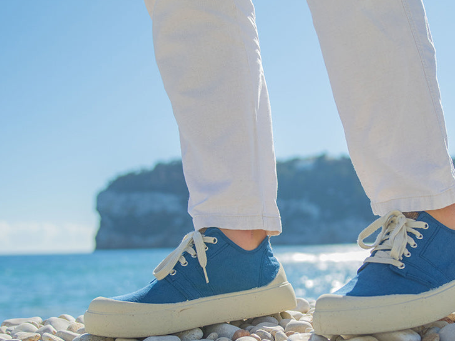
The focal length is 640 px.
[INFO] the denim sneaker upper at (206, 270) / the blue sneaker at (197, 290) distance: 29 mm
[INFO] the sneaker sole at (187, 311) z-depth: 857 mm
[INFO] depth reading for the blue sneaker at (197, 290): 866 mm
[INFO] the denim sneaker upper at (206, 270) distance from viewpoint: 867 mm
